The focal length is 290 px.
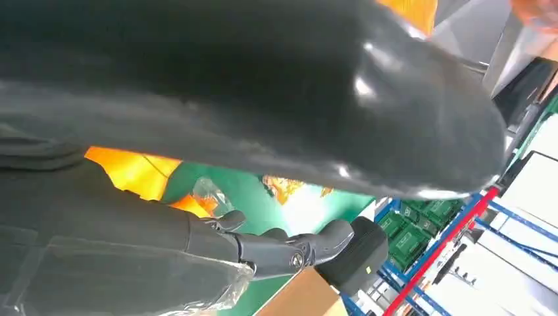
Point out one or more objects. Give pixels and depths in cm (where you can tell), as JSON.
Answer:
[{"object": "bottle", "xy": [131, 172]}, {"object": "cardboard box", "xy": [303, 297], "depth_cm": 74.8}, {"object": "green table", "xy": [231, 191]}, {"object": "black case", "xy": [364, 253], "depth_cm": 80.1}]

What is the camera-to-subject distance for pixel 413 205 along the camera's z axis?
279.2 cm

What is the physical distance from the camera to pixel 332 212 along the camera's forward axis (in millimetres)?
712

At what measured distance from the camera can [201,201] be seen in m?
0.334

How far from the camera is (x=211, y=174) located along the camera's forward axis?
14.74 inches

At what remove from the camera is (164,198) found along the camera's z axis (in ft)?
1.116

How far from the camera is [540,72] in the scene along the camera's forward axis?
111.9 cm

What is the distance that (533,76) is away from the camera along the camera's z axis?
43.57 inches

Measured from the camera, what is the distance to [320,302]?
28.83 inches
